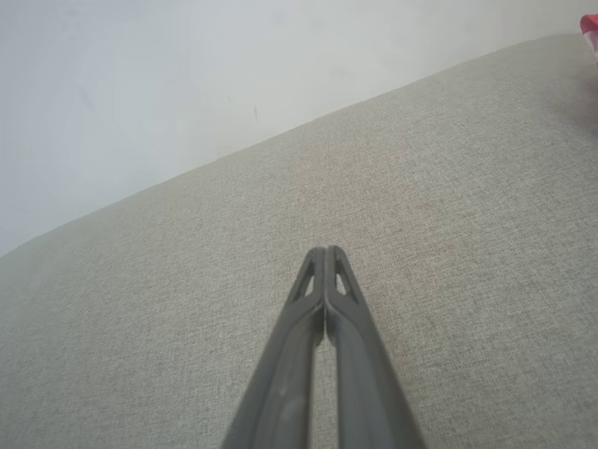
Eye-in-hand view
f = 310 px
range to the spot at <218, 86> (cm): 58
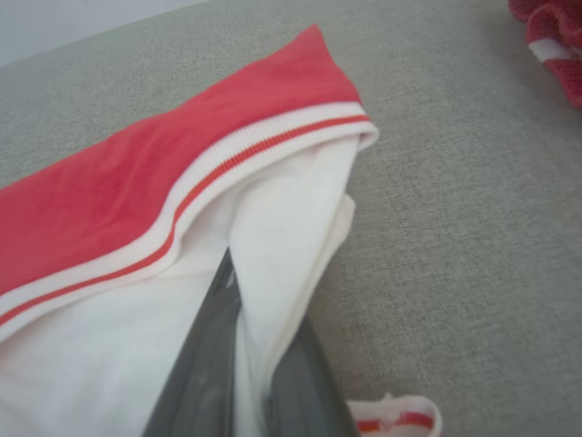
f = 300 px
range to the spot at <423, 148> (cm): 14
